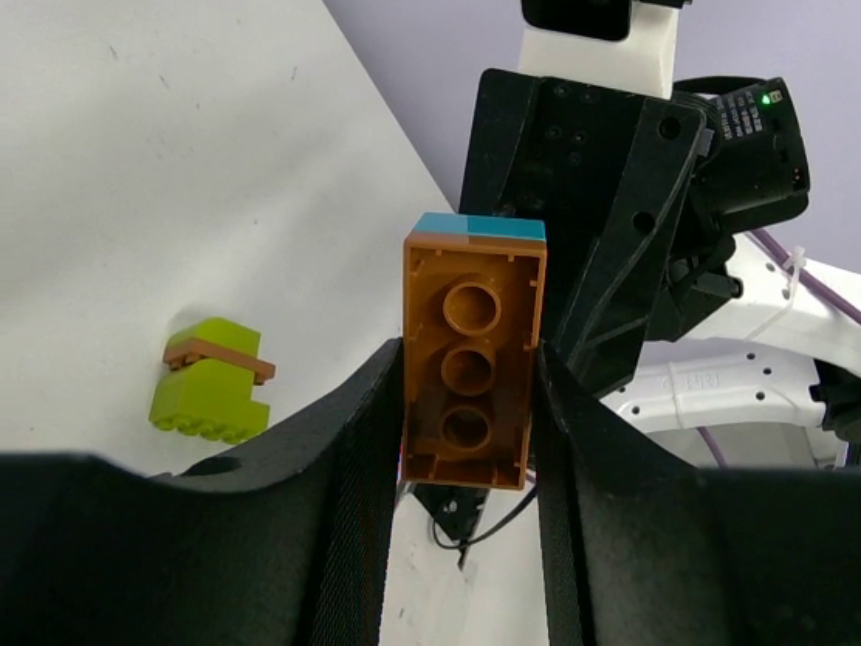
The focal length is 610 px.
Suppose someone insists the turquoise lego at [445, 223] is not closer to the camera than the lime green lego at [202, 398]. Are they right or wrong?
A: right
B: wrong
B
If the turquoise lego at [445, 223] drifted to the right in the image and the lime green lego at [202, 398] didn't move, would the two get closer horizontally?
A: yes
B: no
B
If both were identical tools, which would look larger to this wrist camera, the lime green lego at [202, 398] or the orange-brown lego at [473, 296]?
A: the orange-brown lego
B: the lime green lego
A
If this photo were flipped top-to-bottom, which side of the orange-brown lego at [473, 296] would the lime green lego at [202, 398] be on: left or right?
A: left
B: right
A
